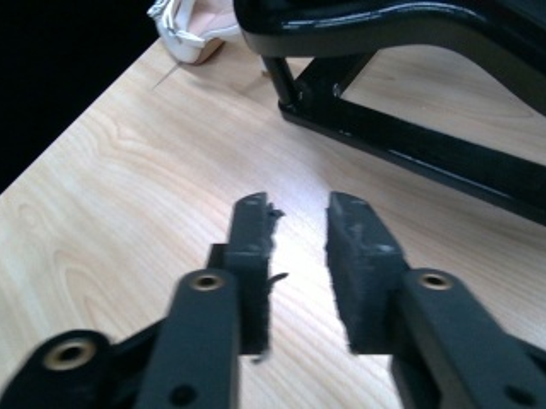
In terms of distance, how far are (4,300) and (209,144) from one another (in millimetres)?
228

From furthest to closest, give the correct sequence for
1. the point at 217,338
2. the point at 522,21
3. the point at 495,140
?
1. the point at 495,140
2. the point at 522,21
3. the point at 217,338

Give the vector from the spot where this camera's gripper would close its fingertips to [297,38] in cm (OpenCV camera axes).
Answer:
(0.5, -9.1, 7.6)

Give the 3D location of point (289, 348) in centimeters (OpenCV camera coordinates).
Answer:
(0.9, 8.5, 21.8)

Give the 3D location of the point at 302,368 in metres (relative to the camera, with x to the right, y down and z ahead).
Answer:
(0.017, 0.093, 0.209)

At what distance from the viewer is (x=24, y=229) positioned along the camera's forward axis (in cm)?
36.3

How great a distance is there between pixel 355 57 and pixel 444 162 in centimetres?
12.7

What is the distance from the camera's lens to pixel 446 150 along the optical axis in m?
0.23

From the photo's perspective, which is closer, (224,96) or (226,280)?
(226,280)

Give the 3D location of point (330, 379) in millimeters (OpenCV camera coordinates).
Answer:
(31, 95, 202)

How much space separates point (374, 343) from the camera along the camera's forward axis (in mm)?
81

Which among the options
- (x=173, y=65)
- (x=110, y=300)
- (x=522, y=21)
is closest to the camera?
(x=522, y=21)

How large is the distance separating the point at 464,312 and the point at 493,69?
0.12 metres

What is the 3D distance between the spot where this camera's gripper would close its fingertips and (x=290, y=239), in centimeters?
14.1

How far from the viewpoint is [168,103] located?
0.38 metres

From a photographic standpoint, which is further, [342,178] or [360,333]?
[342,178]

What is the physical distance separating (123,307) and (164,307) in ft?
0.12

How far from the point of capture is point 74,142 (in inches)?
16.00

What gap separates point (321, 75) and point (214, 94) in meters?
0.11

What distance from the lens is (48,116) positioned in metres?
0.57

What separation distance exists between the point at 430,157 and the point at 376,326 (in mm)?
180

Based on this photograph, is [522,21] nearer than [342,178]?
Yes

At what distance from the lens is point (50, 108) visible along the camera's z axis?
1.869 ft

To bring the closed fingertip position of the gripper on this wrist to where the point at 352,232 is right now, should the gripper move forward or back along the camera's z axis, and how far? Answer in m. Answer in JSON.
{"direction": "back", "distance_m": 0.028}

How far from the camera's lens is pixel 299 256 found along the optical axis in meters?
0.24

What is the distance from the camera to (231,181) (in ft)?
0.97

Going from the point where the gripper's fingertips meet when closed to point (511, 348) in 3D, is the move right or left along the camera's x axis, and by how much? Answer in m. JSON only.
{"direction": "right", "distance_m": 0.027}
